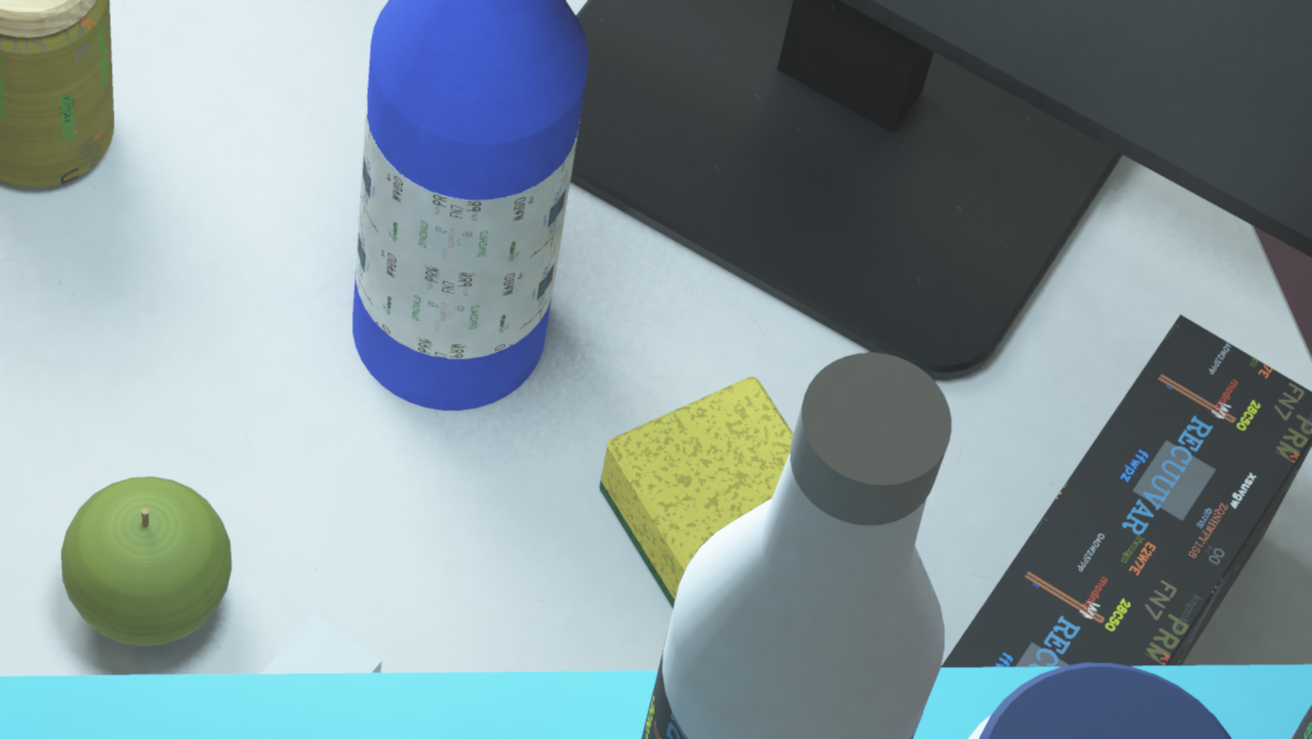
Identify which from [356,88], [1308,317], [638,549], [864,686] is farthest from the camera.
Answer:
[1308,317]

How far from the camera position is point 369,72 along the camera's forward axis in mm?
1269

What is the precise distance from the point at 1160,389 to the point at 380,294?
0.952 feet

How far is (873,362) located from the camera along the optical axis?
72.4 centimetres

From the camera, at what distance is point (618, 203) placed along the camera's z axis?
1.46 metres

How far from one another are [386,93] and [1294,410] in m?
0.35

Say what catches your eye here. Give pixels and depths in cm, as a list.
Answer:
- bottle (819,578): 74.6 cm

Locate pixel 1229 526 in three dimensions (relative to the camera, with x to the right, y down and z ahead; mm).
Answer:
(204, 56, 1296)

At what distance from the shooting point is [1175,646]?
4.165ft

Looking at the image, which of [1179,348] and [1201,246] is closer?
[1179,348]

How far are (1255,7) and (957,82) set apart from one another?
22.6 cm

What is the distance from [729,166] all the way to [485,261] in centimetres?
18.2

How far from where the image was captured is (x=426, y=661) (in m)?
1.35

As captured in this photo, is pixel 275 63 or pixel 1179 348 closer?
pixel 1179 348

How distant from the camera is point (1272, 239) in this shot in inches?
90.93

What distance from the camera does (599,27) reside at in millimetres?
1493

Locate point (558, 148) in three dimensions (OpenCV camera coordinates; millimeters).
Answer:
(-34, -77, 1275)

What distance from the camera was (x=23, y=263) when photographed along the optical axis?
1.42 metres
